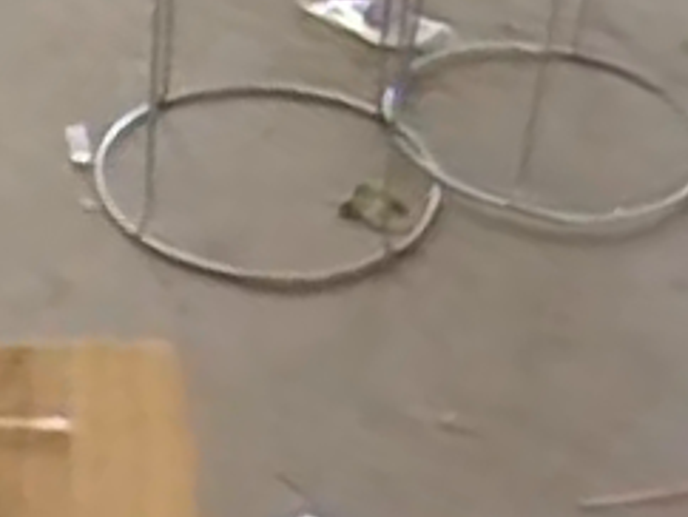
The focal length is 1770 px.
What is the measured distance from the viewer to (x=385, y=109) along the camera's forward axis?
199.8 cm

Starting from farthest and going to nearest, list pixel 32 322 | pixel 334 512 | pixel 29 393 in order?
pixel 32 322 → pixel 334 512 → pixel 29 393

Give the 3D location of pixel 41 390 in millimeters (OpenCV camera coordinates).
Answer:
(-131, 57, 763)

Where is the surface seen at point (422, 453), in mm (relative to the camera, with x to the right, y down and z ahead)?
(69, 172, 1582)

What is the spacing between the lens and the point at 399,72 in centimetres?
215.0

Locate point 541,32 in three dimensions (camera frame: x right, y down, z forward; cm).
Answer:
(24.6, -28.2, 220.8)

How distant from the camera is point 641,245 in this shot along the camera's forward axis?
188.2 cm

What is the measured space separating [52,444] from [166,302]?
3.131ft

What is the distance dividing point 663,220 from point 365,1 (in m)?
0.54

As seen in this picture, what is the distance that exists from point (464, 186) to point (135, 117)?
36.3 cm

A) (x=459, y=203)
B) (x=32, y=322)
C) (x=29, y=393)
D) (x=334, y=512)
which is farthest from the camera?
(x=459, y=203)

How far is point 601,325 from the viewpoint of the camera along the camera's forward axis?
5.645 ft

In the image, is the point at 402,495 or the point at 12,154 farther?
the point at 12,154

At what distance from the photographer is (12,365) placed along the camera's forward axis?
2.541ft

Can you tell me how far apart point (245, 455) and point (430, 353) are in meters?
0.23

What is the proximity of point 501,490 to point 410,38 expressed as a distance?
83.2 centimetres

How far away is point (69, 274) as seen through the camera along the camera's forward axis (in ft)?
5.63

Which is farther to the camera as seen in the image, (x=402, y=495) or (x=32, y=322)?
(x=32, y=322)

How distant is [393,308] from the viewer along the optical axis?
1.72 meters

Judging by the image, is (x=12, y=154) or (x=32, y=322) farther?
(x=12, y=154)

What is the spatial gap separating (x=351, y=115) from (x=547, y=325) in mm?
421

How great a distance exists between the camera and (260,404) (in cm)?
158.9

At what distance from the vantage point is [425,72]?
216.0 centimetres
